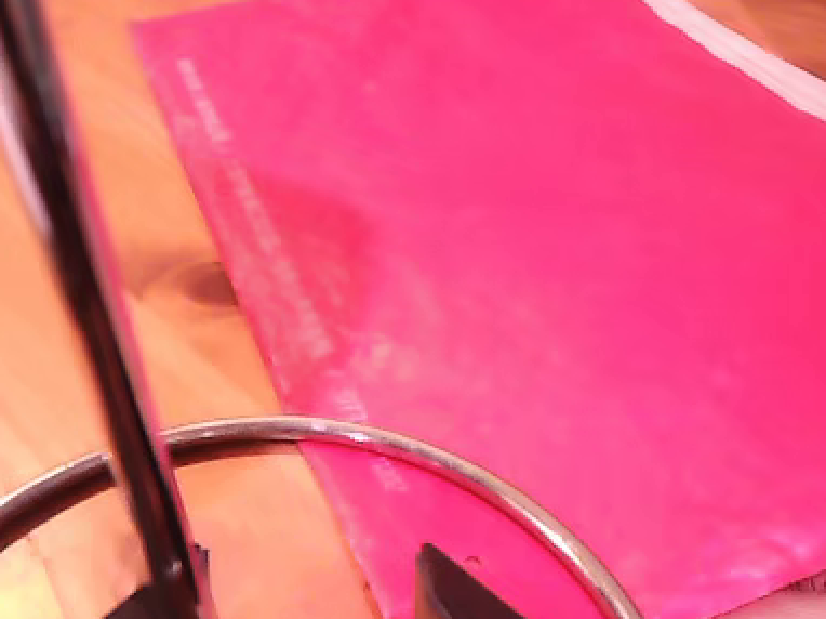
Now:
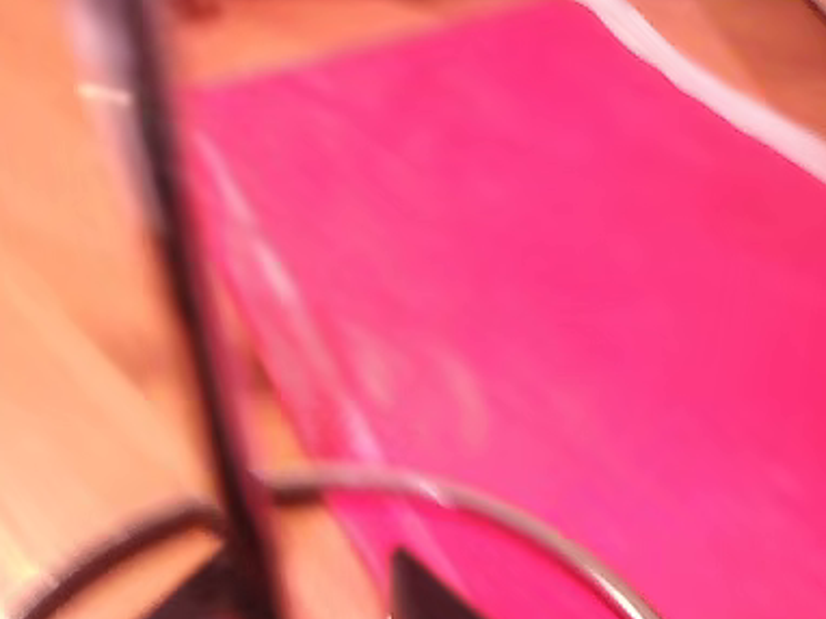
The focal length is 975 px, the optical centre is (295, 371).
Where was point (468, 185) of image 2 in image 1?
[457, 107]
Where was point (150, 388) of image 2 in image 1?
[149, 297]
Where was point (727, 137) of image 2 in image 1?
[711, 63]
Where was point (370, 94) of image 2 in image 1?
[360, 21]
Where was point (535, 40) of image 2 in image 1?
out of view
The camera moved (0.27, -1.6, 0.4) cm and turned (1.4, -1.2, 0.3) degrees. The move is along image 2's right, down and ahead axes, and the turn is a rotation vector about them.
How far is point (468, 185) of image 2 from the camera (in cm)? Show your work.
Same point in image 1: (457, 107)
Lens distortion: small
Corrected for the turn = (457, 107) rotated by (-1.4, 1.2, -0.3) degrees = (476, 131)
Parallax in y = 131 − 185 = -54 px
Pixels from centre = 131 − 371 = -240 px
Depth = (focal length × move down − pixels from centre × move ahead) ÷ parallax = (975 × (-1.6) − (-240) × 0.4) ÷ (-54) = (-1560 − (-96)) ÷ (-54) = -1464 ÷ (-54) = 27.1 cm
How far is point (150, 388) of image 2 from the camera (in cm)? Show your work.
Same point in image 1: (149, 297)
Lens distortion: small
Corrected for the turn = (149, 297) rotated by (-1.4, 1.2, -0.3) degrees = (170, 322)
Parallax in y = 322 − 388 = -66 px
Pixels from centre = 322 − 371 = -49 px
Depth = (focal length × move down − pixels from centre × move ahead) ÷ parallax = (975 × (-1.6) − (-49) × 0.4) ÷ (-66) = (-1560 − (-19.6)) ÷ (-66) = -1540.4 ÷ (-66) = 23.3 cm
